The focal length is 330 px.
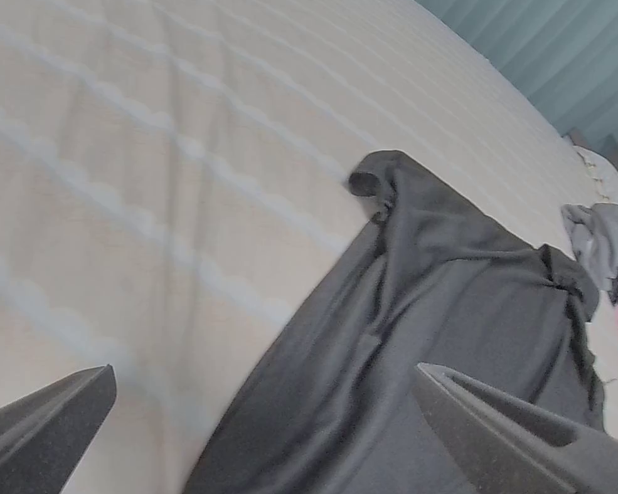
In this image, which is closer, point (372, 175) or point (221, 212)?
point (221, 212)

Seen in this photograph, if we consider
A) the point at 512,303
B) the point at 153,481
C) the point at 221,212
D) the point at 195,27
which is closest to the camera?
the point at 153,481

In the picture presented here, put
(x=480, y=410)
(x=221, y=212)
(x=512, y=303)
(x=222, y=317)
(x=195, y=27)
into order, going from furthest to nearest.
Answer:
(x=512, y=303), (x=195, y=27), (x=221, y=212), (x=222, y=317), (x=480, y=410)

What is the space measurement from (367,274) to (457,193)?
0.634 ft

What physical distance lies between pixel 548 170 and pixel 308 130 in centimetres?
75.4

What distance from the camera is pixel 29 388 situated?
4.72 inches

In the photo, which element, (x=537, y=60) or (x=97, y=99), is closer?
(x=97, y=99)

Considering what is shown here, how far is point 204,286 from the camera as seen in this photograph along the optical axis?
0.191 metres

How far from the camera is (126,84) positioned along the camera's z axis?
217mm

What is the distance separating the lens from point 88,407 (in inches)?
2.98

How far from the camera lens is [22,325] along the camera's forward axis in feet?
0.419

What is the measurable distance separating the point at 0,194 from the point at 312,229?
0.716ft

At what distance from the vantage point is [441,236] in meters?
0.305

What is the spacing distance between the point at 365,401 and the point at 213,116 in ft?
0.796

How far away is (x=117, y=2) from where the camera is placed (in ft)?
0.827

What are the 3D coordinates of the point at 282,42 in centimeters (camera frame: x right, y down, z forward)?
(-2.8, -25.4, 35.6)

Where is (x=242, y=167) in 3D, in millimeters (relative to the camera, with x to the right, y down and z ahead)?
(-51, -62, 242)

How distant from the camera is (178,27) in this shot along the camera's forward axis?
27.7cm

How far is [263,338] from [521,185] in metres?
0.575

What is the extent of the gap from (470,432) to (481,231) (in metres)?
0.333

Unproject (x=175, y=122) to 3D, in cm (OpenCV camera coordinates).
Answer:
(-10.3, -9.6, 22.6)

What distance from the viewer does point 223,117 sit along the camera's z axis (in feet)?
0.833

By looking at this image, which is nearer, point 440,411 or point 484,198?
point 440,411
